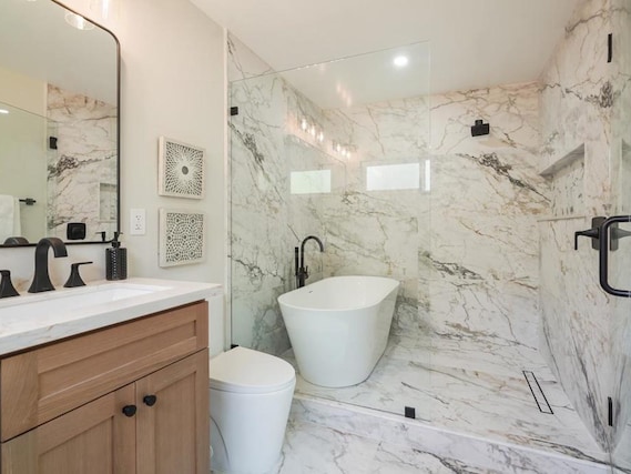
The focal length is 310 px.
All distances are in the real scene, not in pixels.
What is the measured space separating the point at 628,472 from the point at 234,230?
2228 millimetres

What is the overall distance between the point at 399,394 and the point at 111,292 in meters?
1.76

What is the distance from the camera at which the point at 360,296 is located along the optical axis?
2.88m

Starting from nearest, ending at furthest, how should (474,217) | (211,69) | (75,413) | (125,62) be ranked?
1. (75,413)
2. (125,62)
3. (211,69)
4. (474,217)

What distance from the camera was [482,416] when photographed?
1761mm

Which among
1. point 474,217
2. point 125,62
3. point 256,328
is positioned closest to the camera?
point 125,62

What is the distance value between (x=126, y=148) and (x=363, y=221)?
1.96m

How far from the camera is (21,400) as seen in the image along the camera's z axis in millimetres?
706

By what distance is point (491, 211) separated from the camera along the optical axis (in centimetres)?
281

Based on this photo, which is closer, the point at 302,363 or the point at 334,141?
the point at 302,363

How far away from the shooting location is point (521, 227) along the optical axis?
2.71 metres

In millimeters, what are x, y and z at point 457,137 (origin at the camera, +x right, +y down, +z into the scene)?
(1393, -973, 2913)

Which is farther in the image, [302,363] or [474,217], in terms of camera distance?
[474,217]

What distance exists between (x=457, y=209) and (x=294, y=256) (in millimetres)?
1654

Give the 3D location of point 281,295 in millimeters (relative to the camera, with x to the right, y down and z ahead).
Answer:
(-265, 469, 2457)

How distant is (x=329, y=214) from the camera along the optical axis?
9.98 feet

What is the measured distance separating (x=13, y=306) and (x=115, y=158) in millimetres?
737

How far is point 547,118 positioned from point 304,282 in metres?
2.46

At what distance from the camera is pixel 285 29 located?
209cm

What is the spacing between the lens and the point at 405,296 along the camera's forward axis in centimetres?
269

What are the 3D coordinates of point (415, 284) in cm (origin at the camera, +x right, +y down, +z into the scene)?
(90, 43, 270)

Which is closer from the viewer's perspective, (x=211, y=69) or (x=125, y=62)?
(x=125, y=62)

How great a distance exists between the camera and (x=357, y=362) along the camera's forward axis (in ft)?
6.96
